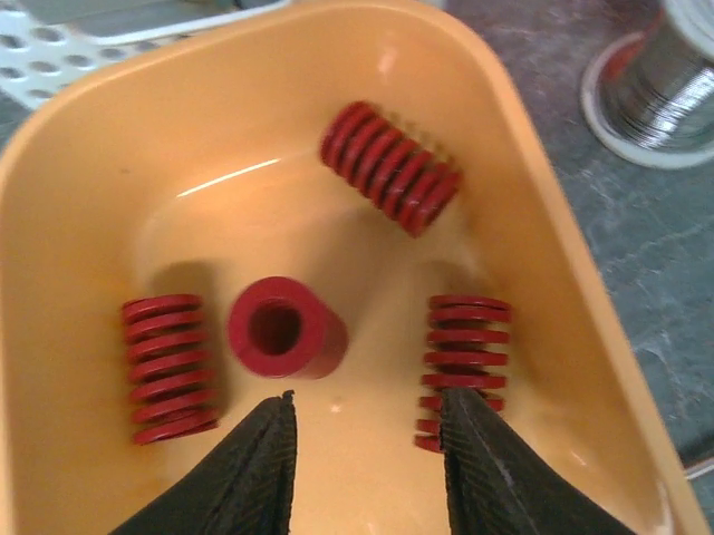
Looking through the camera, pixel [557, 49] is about 0.19 m away.
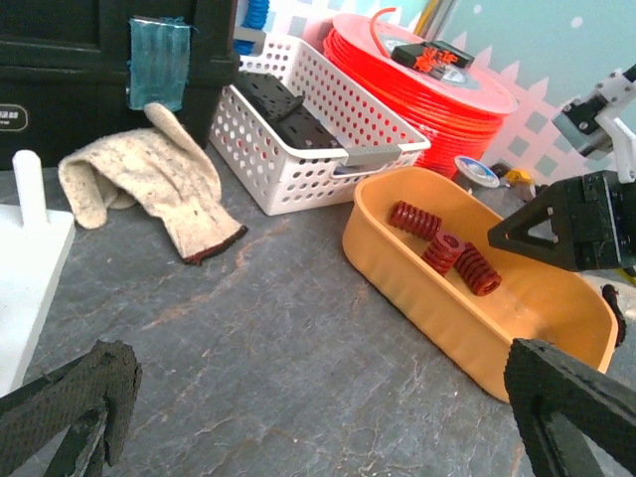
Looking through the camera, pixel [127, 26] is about 0.28 m away.
